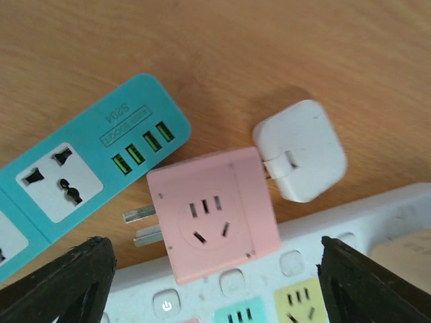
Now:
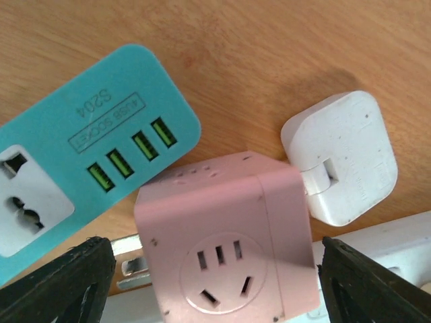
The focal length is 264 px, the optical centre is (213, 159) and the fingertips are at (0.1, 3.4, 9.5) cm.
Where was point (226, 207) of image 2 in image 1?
[207, 172]
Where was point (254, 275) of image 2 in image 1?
[230, 222]
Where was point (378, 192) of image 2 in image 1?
[332, 175]
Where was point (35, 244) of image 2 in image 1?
[75, 213]
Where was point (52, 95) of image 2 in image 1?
[89, 109]
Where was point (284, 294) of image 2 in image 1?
[253, 237]
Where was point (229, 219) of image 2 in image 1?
[209, 180]
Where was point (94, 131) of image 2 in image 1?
[117, 132]
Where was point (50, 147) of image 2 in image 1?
[87, 143]
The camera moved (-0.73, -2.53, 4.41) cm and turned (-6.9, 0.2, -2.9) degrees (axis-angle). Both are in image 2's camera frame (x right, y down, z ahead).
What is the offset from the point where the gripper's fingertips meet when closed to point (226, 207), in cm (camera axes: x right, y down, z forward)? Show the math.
In image 1: (207, 172)
Lens distortion: small
Without the rotation = (207, 172) rotated by (6.9, -0.2, 2.9) degrees = (206, 140)
Disparity in y = 140 - 207 = -67 px
Pixels from centre = 140 - 159 = -19 px
Depth = (focal length * move down - pixels from centre * move ahead) / disparity = (264 * (-2.53) - (-19) * 4.41) / (-67) = (-667.92 - (-83.79)) / (-67) = -584.13 / (-67) = 8.7 cm
Right of the camera = (x - centre x) * depth / focal length = (226 - 213) * 8.7 / 264 = 0.4 cm
Down from the camera = (y - centre y) * depth / focal length = (207 - 159) * 8.7 / 264 = 1.6 cm
From the fingertips = (right, down, depth) - fingertips = (0.4, 1.6, 8.7) - (0.1, 3.4, 9.5) = (0.3, -1.8, -0.8) cm
Between the fingers? no
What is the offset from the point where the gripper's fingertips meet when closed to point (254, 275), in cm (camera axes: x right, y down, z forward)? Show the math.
In image 1: (230, 222)
Lens distortion: small
Without the rotation = (230, 222) rotated by (6.9, -0.2, 2.9) degrees = (226, 190)
Disparity in y = 190 - 275 = -85 px
Pixels from centre = 190 - 159 = 31 px
Depth = (focal length * move down - pixels from centre * move ahead) / disparity = (264 * (-2.53) - 31 * 4.41) / (-85) = (-667.92 - 136.71) / (-85) = -804.63 / (-85) = 9.5 cm
Right of the camera = (x - centre x) * depth / focal length = (254 - 213) * 9.5 / 264 = 1.5 cm
Down from the camera = (y - centre y) * depth / focal length = (275 - 159) * 9.5 / 264 = 4.2 cm
From the fingertips = (right, down, depth) - fingertips = (1.5, 4.2, 9.5) - (0.1, 3.4, 9.5) = (1.4, 0.8, 0.0) cm
Between the fingers? yes
